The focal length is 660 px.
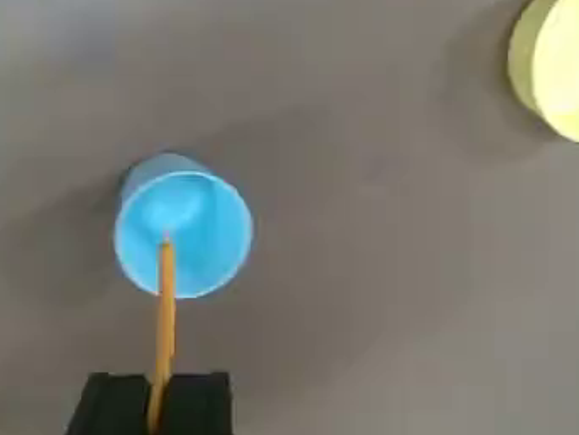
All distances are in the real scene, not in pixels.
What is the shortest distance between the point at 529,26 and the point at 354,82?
11.9 centimetres

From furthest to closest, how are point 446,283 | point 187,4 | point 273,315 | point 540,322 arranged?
point 540,322, point 446,283, point 273,315, point 187,4

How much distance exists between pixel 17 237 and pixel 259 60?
19.7cm

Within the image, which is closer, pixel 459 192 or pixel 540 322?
pixel 459 192

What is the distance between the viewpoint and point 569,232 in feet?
1.817

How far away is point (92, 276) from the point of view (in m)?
0.439

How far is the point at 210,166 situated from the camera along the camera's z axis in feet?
1.441

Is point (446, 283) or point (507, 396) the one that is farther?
point (507, 396)

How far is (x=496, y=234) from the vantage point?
0.531 meters

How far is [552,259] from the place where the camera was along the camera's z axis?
557 millimetres

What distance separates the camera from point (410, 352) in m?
0.545

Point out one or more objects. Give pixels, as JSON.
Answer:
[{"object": "cup", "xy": [183, 231]}, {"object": "brush", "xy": [163, 329]}]

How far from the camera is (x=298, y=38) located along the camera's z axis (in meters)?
0.429

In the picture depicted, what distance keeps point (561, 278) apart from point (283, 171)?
0.262m

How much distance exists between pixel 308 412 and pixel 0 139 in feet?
1.042

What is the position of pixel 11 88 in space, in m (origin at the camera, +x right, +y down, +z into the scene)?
(-0.170, -0.079, 0.381)

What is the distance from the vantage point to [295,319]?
501 mm

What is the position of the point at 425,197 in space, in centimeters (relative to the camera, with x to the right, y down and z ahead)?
(9.9, -1.5, 50.0)
